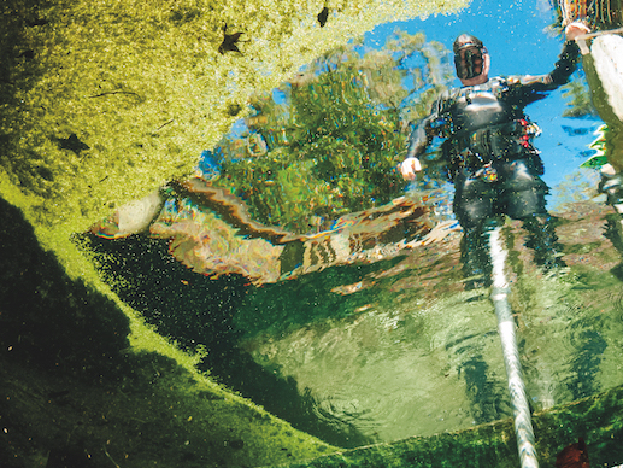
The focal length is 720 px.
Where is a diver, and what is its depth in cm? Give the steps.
Position in the image: (493, 152)
Opposite edges: (478, 40), (487, 280)
Apparent size = sqrt((487 - 478)^2 + (280 - 40)^2) = 240 px
Real size ≈ 145.0 cm
Distance from the camera = focal length * real size / apparent size = 720 * 145.0 / 240 = 435.0 cm
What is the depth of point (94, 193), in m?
4.525
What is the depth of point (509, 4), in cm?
387.8
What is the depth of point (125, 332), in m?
5.052
